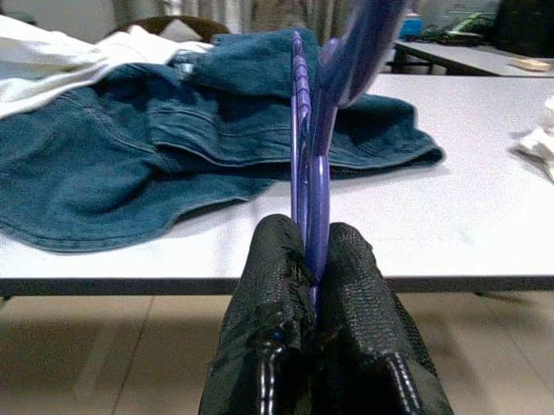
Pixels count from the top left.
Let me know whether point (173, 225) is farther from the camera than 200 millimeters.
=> Yes
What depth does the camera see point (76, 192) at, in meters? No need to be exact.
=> That's 0.25 meters.
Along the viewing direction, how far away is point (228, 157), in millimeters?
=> I'd say 313 millimeters.
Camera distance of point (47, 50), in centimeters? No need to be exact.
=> It's about 29 centimeters away.
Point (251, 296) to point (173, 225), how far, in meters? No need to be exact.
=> About 0.22 meters, straight-line.
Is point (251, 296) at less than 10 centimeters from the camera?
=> Yes
